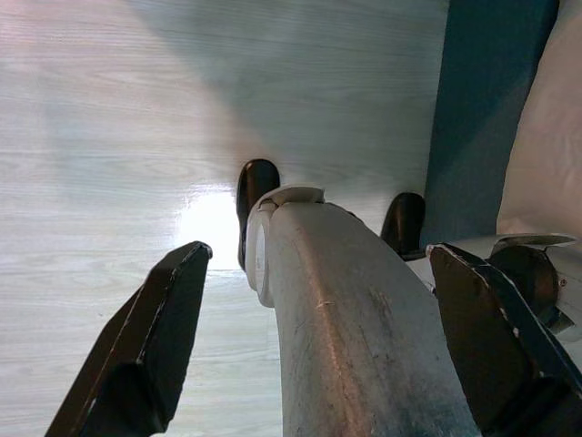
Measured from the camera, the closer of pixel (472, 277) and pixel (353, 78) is pixel (472, 277).
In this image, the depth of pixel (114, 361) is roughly 68 millimeters.
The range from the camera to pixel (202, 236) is 599 millimeters.
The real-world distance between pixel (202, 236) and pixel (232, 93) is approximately 229 millimeters.
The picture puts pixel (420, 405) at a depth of 101 millimeters.
